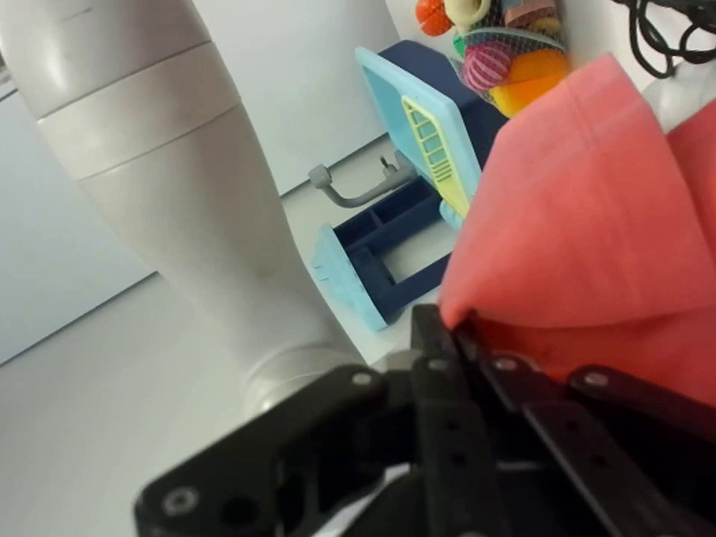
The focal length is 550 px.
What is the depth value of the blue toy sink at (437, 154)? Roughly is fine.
About 64 centimetres

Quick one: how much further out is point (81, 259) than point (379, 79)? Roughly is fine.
About 33 centimetres

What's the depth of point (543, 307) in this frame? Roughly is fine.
About 15 centimetres

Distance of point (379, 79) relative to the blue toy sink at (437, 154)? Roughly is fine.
About 16 centimetres

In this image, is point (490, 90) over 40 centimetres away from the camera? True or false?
True

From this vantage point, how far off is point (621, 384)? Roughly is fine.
About 12 centimetres

